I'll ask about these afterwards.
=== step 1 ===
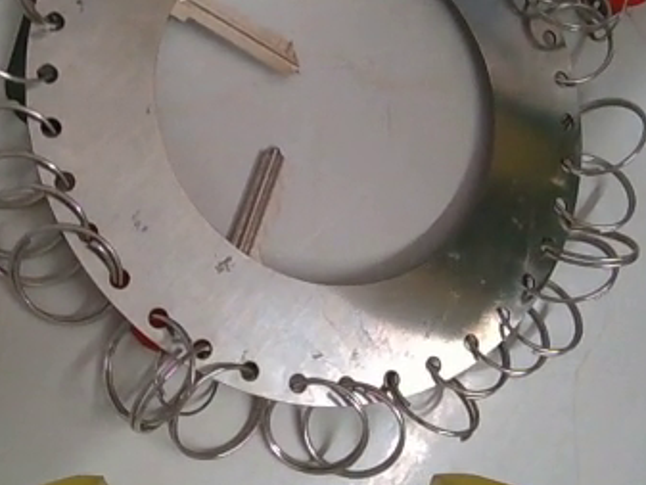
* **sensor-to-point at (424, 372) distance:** 0.18 metres.
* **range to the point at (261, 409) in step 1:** 0.17 metres.
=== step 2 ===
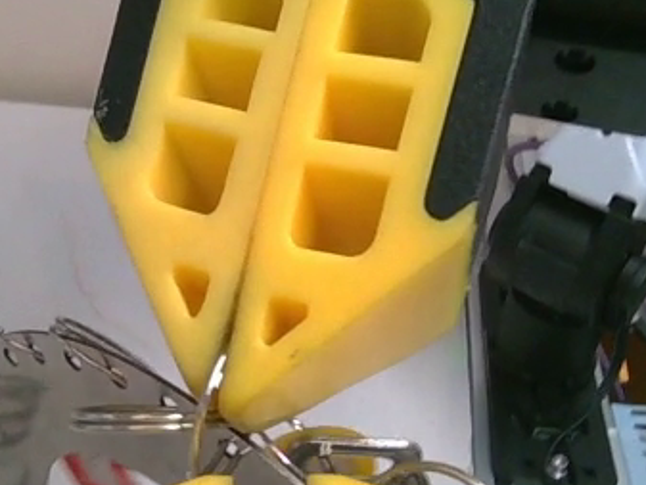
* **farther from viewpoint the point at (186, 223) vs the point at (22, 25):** The point at (22, 25).
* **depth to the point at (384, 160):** 0.09 metres.
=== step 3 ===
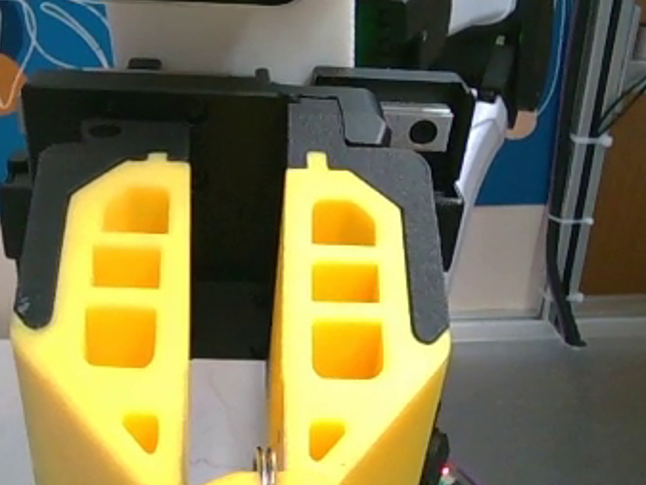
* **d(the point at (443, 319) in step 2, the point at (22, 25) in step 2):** 0.77 metres.
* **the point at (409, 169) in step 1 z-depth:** 0.19 metres.
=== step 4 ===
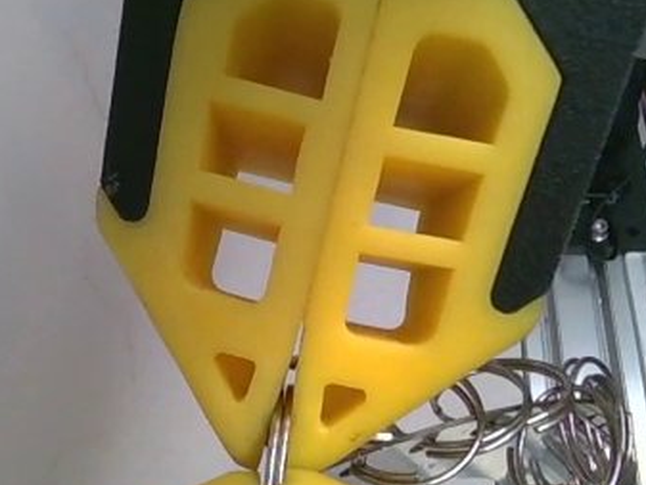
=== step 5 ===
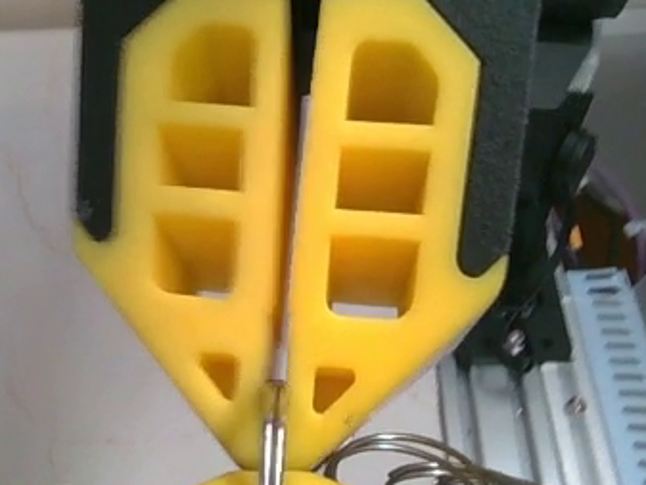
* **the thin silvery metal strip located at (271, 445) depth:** 0.09 metres.
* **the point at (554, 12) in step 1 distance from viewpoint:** 0.21 metres.
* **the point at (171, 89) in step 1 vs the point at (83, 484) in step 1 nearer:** The point at (83, 484) in step 1.
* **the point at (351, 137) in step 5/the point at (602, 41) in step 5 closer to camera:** The point at (351, 137) in step 5.
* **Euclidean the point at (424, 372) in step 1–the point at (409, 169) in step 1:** 0.05 metres.
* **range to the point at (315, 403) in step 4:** 0.09 metres.
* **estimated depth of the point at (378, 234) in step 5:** 0.09 metres.
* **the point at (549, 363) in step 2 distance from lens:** 0.48 metres.
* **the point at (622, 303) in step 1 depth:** 0.21 metres.
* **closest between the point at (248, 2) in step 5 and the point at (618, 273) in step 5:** The point at (248, 2) in step 5.
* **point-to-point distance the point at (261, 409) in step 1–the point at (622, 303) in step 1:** 0.10 metres.
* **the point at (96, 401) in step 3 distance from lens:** 0.10 metres.
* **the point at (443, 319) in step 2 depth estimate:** 0.10 metres.
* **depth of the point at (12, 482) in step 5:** 0.42 metres.
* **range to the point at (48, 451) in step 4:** 0.41 metres.
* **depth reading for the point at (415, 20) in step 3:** 0.26 metres.
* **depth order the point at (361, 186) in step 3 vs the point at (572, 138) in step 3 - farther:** The point at (572, 138) in step 3.
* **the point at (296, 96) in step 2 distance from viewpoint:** 0.09 metres.
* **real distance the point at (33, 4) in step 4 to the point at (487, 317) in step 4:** 0.64 metres.
